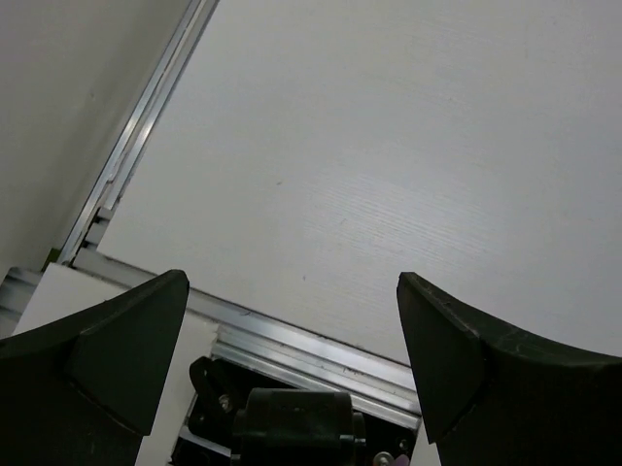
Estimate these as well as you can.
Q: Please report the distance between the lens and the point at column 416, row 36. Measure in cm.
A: The point at column 416, row 36 sits about 44.9 cm away.
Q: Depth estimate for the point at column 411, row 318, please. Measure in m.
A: The camera is 0.130 m from the point at column 411, row 318.
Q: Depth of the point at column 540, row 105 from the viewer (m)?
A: 0.425 m, roughly.
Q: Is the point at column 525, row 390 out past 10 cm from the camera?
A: no
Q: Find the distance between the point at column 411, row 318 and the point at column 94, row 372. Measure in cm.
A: I'd say 9.5 cm.
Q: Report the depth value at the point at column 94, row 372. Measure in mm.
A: Its depth is about 87 mm.
